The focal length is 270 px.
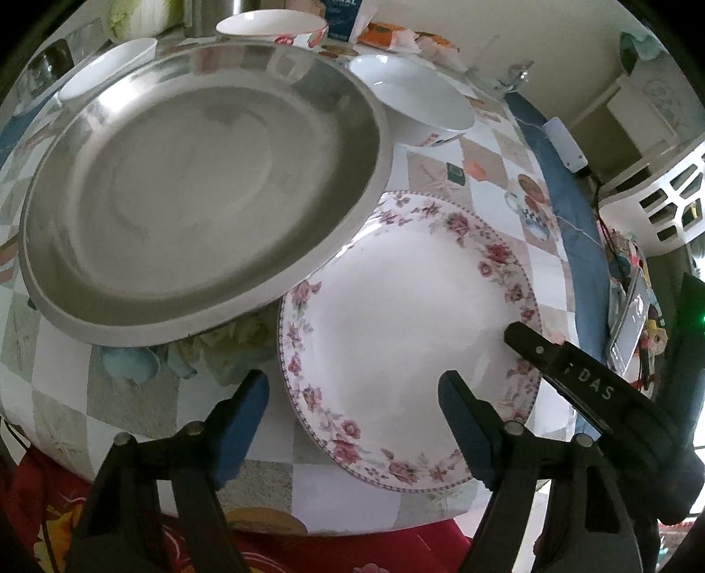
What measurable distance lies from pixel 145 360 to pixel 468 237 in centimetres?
22.4

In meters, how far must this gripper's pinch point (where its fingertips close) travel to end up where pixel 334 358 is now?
0.02

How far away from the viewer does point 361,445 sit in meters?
0.13

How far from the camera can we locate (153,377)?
0.12 metres

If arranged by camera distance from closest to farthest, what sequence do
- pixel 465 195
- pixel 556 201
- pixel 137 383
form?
pixel 137 383 → pixel 465 195 → pixel 556 201

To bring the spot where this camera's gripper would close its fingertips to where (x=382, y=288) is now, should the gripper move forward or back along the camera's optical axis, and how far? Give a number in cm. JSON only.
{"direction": "forward", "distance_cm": 3.3}

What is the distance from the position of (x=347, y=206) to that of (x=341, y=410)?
10.1 centimetres

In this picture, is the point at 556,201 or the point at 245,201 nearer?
the point at 245,201

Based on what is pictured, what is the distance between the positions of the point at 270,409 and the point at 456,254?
0.519 ft

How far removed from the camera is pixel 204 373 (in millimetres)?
128

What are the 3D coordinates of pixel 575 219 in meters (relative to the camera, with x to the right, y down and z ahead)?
(0.333, -0.124, 0.285)

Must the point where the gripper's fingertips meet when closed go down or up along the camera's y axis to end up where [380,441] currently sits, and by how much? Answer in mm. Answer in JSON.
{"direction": "down", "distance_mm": 42}

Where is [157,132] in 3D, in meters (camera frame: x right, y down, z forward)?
(-0.137, -0.120, 0.124)

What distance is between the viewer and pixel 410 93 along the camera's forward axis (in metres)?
0.20

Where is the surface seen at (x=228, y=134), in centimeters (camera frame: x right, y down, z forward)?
(-8.0, -11.0, 13.8)

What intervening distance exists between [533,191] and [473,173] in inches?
4.27

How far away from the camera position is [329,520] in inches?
4.75

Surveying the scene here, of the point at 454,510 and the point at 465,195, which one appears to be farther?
the point at 465,195

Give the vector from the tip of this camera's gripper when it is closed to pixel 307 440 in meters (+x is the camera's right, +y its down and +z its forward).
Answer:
(-0.023, 0.040, 0.002)

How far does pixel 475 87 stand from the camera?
1.025 feet

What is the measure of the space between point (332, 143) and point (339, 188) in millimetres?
44

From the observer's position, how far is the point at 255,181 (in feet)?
0.44

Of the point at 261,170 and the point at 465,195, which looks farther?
the point at 465,195

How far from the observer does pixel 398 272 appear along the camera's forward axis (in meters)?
0.17

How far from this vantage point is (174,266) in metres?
0.11

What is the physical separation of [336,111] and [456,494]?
0.27m

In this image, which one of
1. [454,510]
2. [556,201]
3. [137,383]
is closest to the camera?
[137,383]
